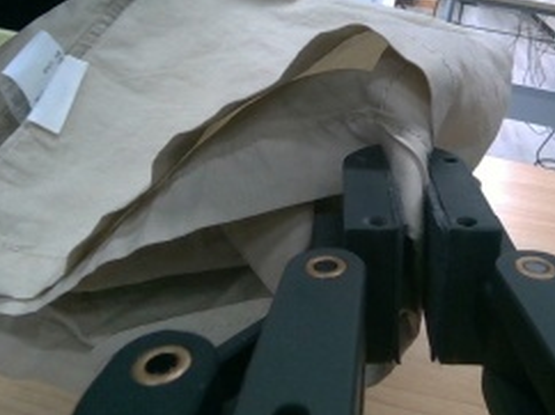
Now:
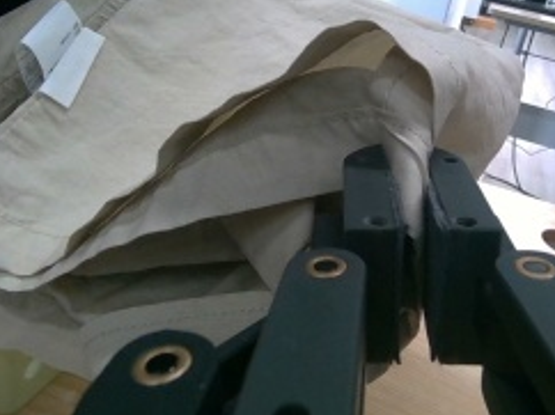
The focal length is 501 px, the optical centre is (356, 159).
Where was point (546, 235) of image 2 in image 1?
hidden
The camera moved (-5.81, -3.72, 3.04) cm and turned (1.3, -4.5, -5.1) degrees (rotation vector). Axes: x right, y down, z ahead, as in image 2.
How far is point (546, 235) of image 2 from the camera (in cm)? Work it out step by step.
Same point in image 1: hidden, so can't triangulate
Depth by eye ≈ 49.1 cm
